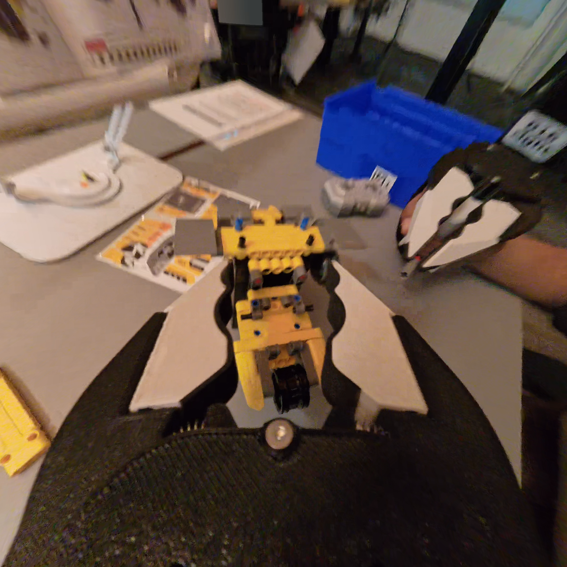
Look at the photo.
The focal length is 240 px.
The depth of the blue bin at (399, 138) is 35.2 centimeters.
From the look of it, the spot at (465, 267) is 36.3 centimeters from the camera.
Of the printed instruction sheet at (159, 242) and the yellow brick-built vehicle model at (276, 325), the camera is closer to the yellow brick-built vehicle model.
